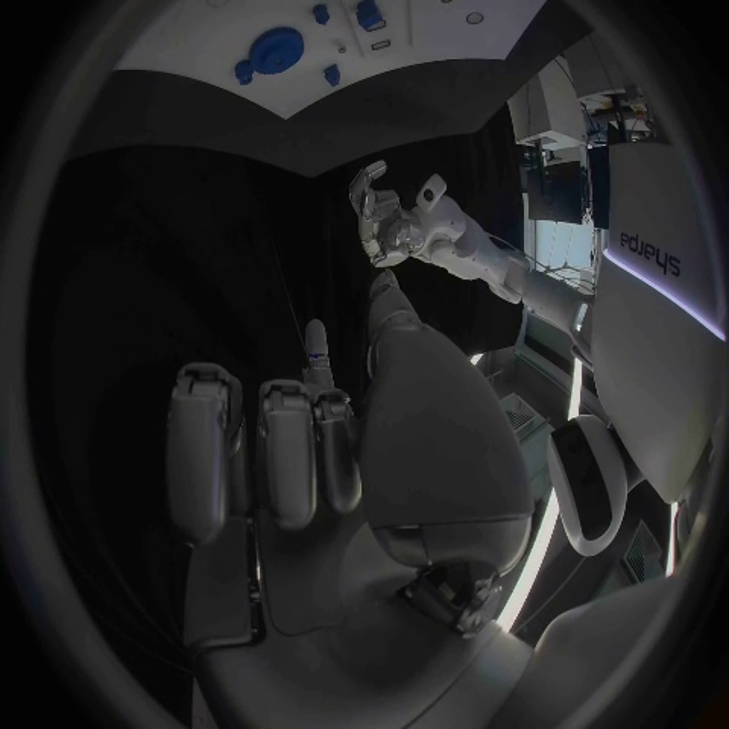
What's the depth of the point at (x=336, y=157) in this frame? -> Looks like 536 millimeters.
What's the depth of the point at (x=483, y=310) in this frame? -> Looks like 1289 millimeters.
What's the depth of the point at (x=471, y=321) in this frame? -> Looks like 1316 millimeters.
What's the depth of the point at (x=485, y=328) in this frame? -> Looks like 1355 millimeters.
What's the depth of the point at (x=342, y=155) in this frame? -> Looks like 539 millimeters.
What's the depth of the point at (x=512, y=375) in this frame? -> Looks like 2689 millimeters.
